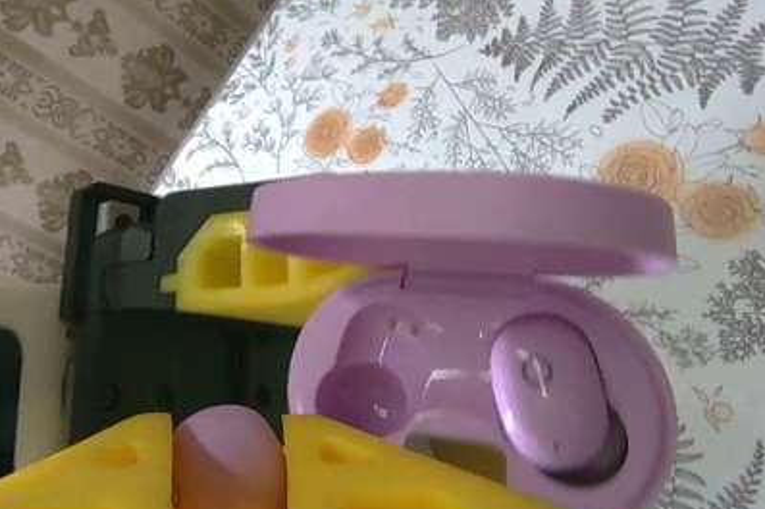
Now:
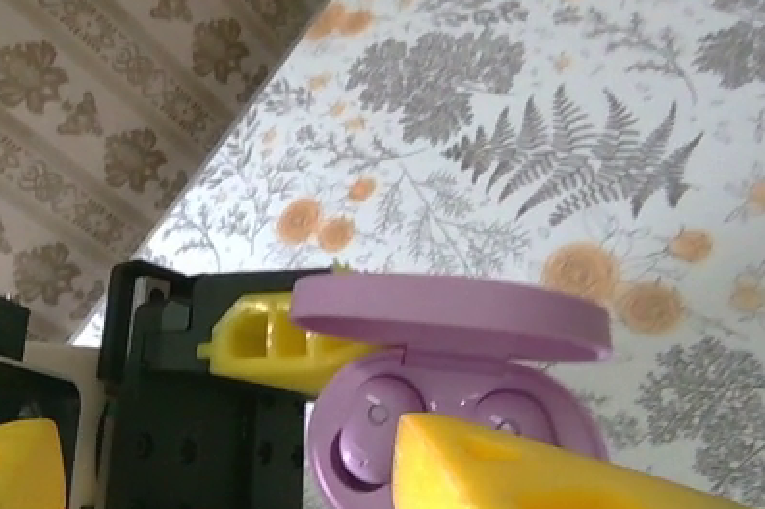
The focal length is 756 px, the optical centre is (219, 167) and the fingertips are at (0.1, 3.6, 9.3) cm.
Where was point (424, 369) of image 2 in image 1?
[431, 293]
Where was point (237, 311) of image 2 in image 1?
[207, 234]
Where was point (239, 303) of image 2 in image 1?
[209, 225]
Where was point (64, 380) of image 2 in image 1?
out of view
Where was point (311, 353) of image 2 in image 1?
[292, 280]
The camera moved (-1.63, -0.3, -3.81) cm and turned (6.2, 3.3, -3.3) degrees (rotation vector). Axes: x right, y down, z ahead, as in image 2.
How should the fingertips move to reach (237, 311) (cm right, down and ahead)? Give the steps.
Match in image 1: (207, 234)
Lens distortion: small
Corrected for the turn = (207, 234) rotated by (-6.2, -3.3, 3.3) degrees = (157, 316)
Parallax in x = 157 - 237 = -80 px
Pixels from centre = 157 - 219 = -62 px
Depth = (focal length * move right - pixels from centre * move ahead) / parallax = (756 * (-1.63) - (-62) * (-3.81)) / (-80) = (-1232.28 - 236.22) / (-80) = -1468.5 / (-80) = 18.4 cm
Right of the camera = (x - centre x) * depth / focal length = (237 - 219) * 18.4 / 756 = 0.4 cm
Down from the camera = (y - centre y) * depth / focal length = (311 - 167) * 18.4 / 756 = 3.5 cm
From the fingertips = (right, down, depth) - fingertips = (0.4, 3.5, 18.4) - (0.1, 3.6, 9.3) = (0.3, -0.1, 9.1) cm
Between the fingers? no
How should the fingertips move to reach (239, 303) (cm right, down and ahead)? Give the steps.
Match in image 1: (209, 225)
Lens distortion: small
Corrected for the turn = (209, 225) rotated by (-6.2, -3.3, 3.3) degrees = (159, 307)
Parallax in x = 159 - 239 = -80 px
Pixels from centre = 159 - 219 = -60 px
Depth = (focal length * move right - pixels from centre * move ahead) / parallax = (756 * (-1.63) - (-60) * (-3.81)) / (-80) = (-1232.28 - 228.6) / (-80) = -1460.88 / (-80) = 18.3 cm
Right of the camera = (x - centre x) * depth / focal length = (239 - 219) * 18.3 / 756 = 0.5 cm
Down from the camera = (y - centre y) * depth / focal length = (303 - 167) * 18.3 / 756 = 3.3 cm
From the fingertips = (right, down, depth) - fingertips = (0.5, 3.3, 18.3) - (0.1, 3.6, 9.3) = (0.4, -0.3, 9.0) cm
Between the fingers? no
